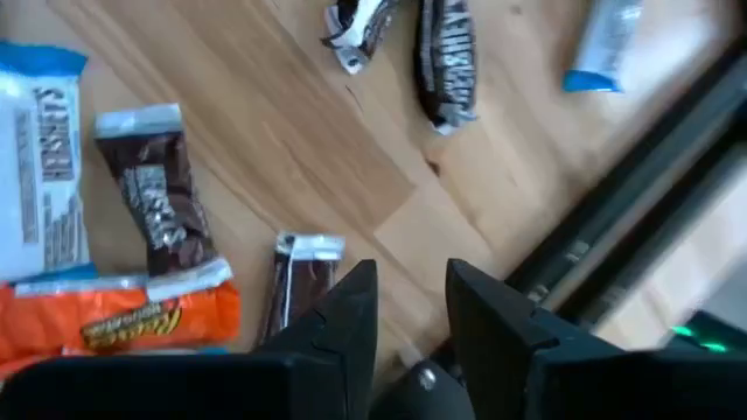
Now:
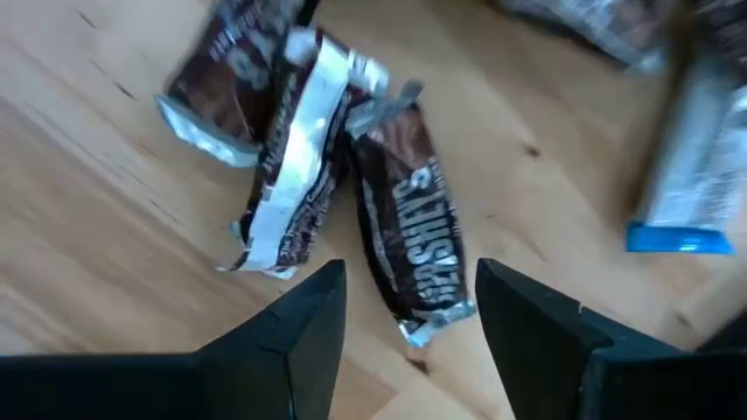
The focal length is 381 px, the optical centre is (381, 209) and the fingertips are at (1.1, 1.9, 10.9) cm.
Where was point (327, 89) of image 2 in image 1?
out of view
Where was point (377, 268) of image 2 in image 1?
[419, 71]
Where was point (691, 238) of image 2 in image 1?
[598, 84]
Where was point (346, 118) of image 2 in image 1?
out of view
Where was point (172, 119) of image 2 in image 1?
out of view
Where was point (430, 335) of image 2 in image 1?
[448, 131]
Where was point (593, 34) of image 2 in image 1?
out of view
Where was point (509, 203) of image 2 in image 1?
[500, 45]
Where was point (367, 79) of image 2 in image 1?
out of view
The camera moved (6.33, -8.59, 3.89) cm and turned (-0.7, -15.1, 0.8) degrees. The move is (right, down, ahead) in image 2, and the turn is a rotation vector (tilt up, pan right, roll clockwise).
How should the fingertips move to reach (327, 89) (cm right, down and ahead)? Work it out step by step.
Same point in image 1: out of view, so can't triangulate
Depth by eye ≈ 10.0 cm
Right of the camera = (x − centre x) × depth ÷ focal length = (327 − 381) × 10.0 ÷ 381 = -1.4 cm
Down from the camera = (y − centre y) × depth ÷ focal length = (89 − 209) × 10.0 ÷ 381 = -3.1 cm
From the fingertips = (right, down, depth) − fingertips = (-1.4, -3.1, 10.0) − (1.1, 1.9, 10.9) = (-2.5, -5.0, -0.9) cm
Between the fingers? no
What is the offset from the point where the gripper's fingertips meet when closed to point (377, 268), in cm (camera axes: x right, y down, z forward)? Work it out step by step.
Same point in image 1: (419, 71)
Lens distortion: small
Corrected for the turn = (419, 71) rotated by (0.7, 15.1, -0.8) degrees = (524, 55)
Shift in y = 55 − 268 = -213 px
Pixels from centre = 55 − 209 = -154 px
Depth = (focal length × move down − pixels from centre × move ahead) ÷ shift = (381 × (-8.59) − (-154) × 3.89) ÷ (-213) = (-3272.79 − (-599.06)) ÷ (-213) = -2673.73 ÷ (-213) = 12.6 cm
Right of the camera = (x − centre x) × depth ÷ focal length = (377 − 381) × 12.6 ÷ 381 = -0.1 cm
Down from the camera = (y − centre y) × depth ÷ focal length = (268 − 209) × 12.6 ÷ 381 = 2.0 cm
From the fingertips = (right, down, depth) − fingertips = (-0.1, 2.0, 12.6) − (1.1, 1.9, 10.9) = (-1.2, 0.1, 1.7) cm
Between the fingers? maybe
